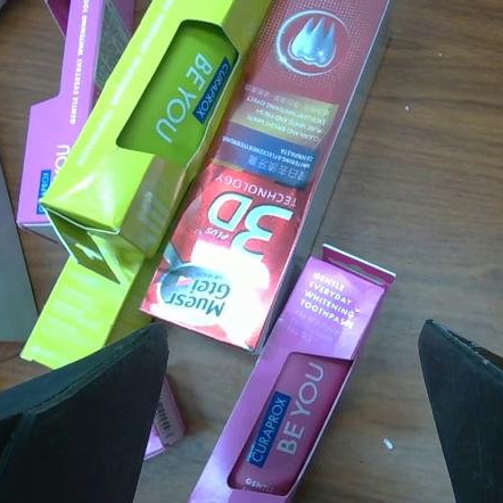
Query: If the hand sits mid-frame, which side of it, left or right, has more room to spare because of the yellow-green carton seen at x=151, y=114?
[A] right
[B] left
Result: A
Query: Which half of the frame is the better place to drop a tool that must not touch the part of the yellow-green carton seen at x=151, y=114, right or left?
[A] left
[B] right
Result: B
